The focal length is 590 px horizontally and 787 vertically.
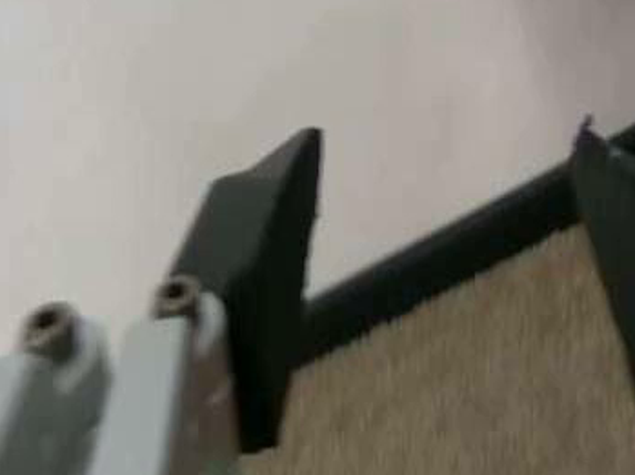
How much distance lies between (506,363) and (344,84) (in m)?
0.199

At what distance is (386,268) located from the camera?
469 millimetres

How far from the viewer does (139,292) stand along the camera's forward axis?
46.9 cm

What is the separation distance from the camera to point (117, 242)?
442mm

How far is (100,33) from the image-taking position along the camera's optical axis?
361 mm

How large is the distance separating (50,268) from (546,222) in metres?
0.370

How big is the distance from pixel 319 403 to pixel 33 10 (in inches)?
11.62

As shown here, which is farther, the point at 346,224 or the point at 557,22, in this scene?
the point at 346,224

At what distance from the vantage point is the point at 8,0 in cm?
35.1

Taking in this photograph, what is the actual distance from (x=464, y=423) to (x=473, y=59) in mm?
198

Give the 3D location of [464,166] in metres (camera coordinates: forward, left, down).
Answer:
(0.424, -0.109, -0.039)

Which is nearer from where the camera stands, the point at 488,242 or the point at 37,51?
the point at 37,51

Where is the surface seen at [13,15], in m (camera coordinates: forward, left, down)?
(0.355, 0.171, -0.096)

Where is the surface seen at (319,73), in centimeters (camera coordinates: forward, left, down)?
(37.9, -0.2, -7.9)

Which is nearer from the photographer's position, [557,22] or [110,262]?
[557,22]

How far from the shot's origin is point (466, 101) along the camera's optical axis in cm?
39.4

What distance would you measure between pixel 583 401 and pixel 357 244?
0.603ft

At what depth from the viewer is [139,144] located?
40.1 cm

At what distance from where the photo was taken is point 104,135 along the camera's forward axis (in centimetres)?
39.7

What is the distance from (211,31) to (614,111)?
0.926 ft

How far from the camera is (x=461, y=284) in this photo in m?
0.483
